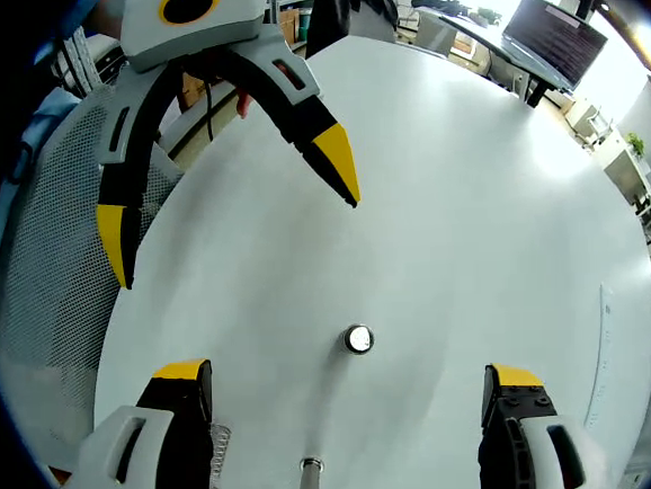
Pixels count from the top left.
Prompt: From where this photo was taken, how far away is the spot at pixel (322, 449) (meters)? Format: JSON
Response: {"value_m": 0.125}

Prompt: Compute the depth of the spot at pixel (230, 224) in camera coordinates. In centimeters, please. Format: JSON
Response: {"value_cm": 19.6}

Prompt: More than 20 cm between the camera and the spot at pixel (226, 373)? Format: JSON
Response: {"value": false}

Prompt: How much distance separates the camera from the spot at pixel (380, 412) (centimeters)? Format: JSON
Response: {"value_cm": 13.7}

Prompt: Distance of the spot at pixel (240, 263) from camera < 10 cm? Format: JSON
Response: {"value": false}

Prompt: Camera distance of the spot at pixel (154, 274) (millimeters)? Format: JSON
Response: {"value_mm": 175}

